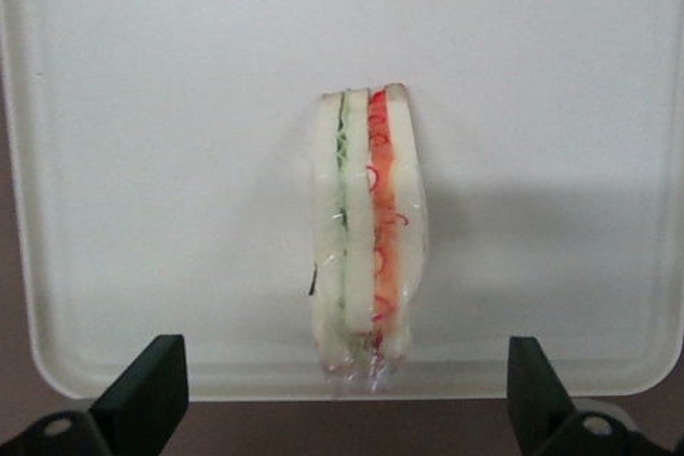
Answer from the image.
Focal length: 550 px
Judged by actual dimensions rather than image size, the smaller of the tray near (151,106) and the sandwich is the sandwich.
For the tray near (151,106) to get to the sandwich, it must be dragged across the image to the right.
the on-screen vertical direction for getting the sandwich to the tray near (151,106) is up
